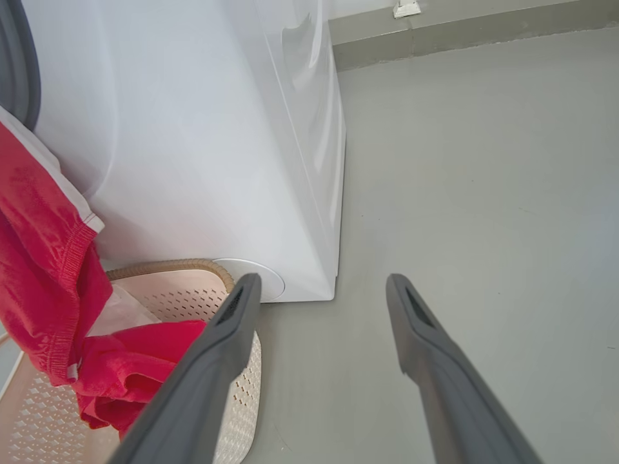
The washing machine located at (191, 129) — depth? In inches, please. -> 9.1
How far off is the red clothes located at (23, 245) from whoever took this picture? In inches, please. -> 11.2
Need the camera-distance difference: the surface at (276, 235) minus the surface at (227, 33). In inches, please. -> 5.5
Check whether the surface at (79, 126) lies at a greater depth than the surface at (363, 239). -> no
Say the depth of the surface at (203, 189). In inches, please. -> 11.0
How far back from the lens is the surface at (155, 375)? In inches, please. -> 11.7
